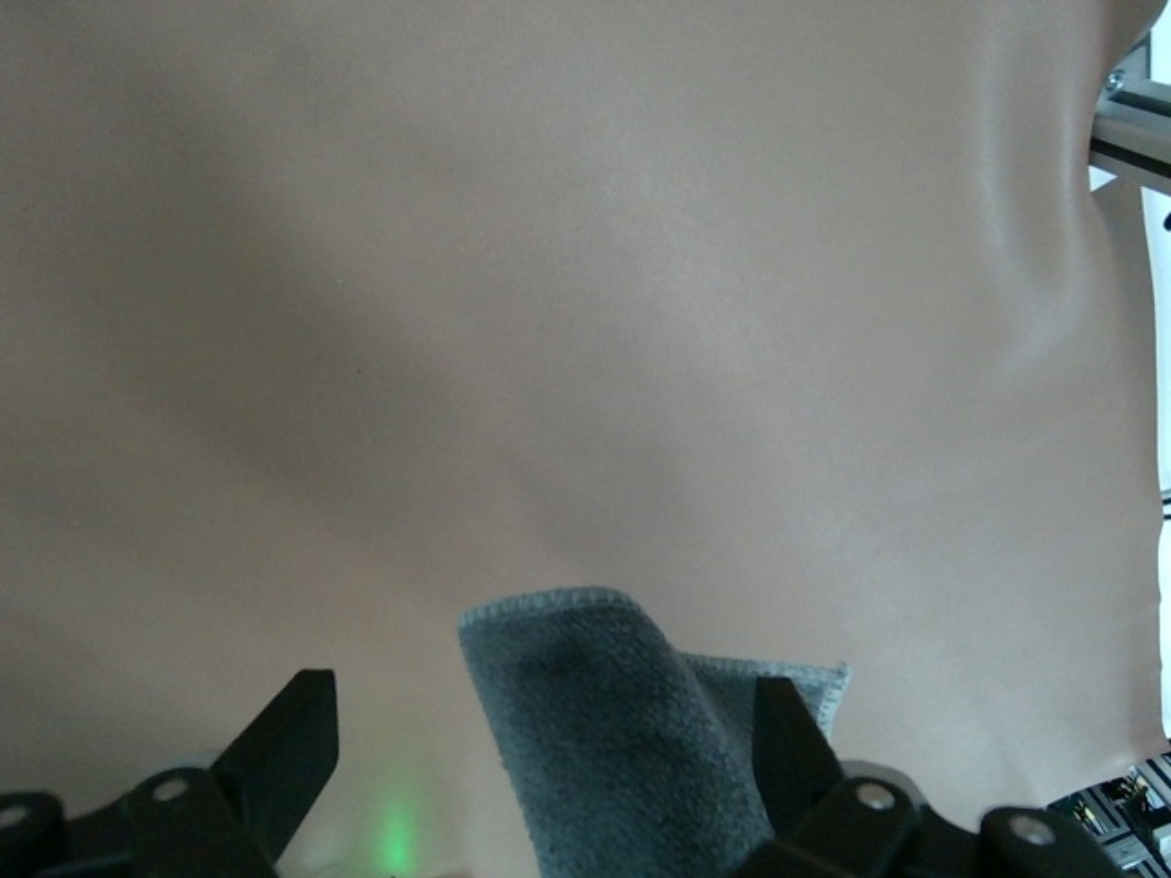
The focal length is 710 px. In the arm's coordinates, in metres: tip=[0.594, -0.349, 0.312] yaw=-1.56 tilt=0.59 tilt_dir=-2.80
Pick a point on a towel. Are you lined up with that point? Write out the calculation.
Towel: at (612, 732)
Going straight down, the gripper lands at: (522, 593)
Offset right in the picture ~ 0.015 m
Offset up in the picture ~ -0.014 m
Picture right, in the arm's axes = (cos(yaw), sin(yaw)) = (cos(-1.56), sin(-1.56)) = (0.011, -1.000)
Picture up, in the arm's axes = (-sin(yaw), cos(yaw)) = (1.000, 0.011)
Move = offset right * picture right + offset up * picture up = 0.015 * (0.011, -1.000) + (-0.014) * (1.000, 0.011) = (-0.014, -0.015) m
Goal = tip + move = (0.594, -0.349) + (-0.014, -0.015) = (0.580, -0.364) m
Length of the move = sqrt((-0.014)**2 + (-0.015)**2) = 0.021 m
Lined up (within 0.02 m)? 0.021 >= 0.02, so no
